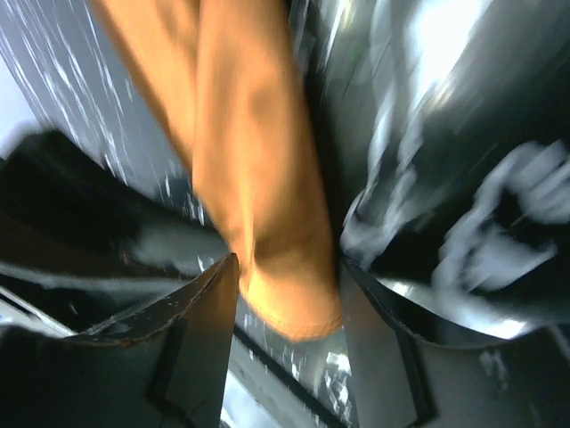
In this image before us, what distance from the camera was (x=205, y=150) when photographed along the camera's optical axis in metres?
0.15

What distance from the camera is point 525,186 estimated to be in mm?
82

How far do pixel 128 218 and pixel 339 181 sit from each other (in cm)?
13.3

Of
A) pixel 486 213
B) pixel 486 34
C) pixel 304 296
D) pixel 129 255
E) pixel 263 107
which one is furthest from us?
pixel 129 255

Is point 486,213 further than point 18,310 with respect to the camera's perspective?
No

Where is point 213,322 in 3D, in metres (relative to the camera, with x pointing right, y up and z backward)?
(-0.022, -0.031, -0.103)

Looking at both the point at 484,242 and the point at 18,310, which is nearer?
the point at 484,242

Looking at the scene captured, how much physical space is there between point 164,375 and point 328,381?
195mm

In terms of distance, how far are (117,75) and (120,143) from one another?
85 mm

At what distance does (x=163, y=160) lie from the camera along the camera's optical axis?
0.25 m

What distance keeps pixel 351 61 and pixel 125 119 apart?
222mm

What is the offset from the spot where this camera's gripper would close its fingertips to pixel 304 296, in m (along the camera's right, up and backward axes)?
(0.008, -0.014, 0.000)

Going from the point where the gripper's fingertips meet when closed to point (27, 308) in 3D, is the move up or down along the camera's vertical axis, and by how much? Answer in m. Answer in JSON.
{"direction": "down", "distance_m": 0.021}

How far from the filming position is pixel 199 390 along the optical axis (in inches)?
3.44

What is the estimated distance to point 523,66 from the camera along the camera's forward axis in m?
0.07

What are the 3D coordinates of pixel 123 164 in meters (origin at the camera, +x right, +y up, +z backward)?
(-0.159, 0.051, -0.335)

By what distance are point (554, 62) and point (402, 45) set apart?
1.29 inches

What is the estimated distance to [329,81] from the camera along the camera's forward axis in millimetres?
108

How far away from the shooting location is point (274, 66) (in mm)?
111

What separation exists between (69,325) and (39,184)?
0.234 feet

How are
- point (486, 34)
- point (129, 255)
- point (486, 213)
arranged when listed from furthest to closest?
point (129, 255) > point (486, 213) > point (486, 34)

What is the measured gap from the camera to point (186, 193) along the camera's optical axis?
0.25 meters

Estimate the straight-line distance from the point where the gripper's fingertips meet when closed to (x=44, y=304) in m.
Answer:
0.11

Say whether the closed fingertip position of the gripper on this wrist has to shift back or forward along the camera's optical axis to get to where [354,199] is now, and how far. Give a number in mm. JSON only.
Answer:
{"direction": "back", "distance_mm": 23}

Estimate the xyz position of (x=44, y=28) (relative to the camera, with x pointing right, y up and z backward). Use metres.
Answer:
(-0.210, 0.163, -0.298)

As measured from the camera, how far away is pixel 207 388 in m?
0.10

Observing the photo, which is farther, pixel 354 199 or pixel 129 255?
pixel 129 255
